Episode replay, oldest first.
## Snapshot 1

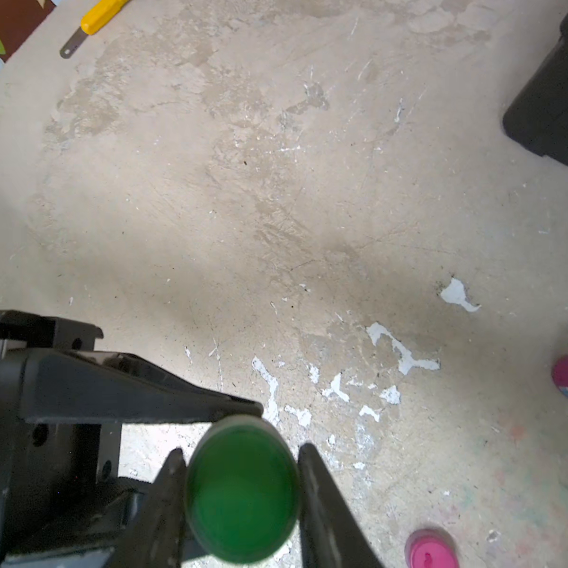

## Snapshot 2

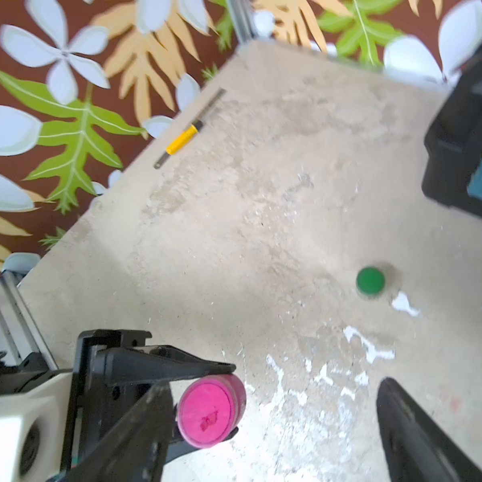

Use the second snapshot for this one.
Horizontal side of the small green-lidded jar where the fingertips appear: left
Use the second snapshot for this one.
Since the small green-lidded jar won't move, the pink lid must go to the right in the image to meet it.
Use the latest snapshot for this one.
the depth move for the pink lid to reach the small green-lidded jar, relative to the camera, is farther
